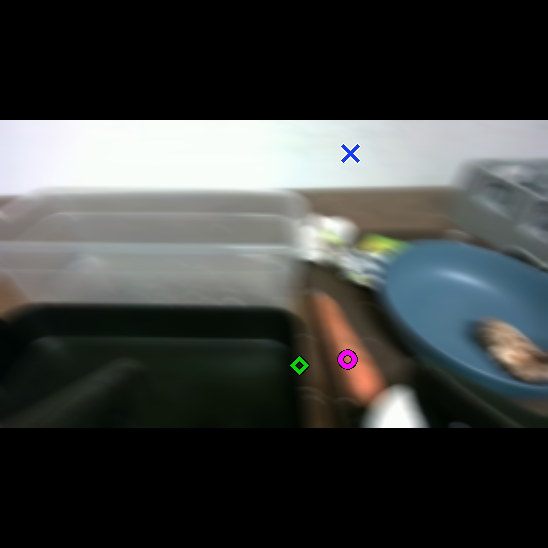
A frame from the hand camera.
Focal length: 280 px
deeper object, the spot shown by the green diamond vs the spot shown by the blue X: spot shown by the blue X
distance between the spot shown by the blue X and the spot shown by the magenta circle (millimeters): 472
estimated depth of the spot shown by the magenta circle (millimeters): 244
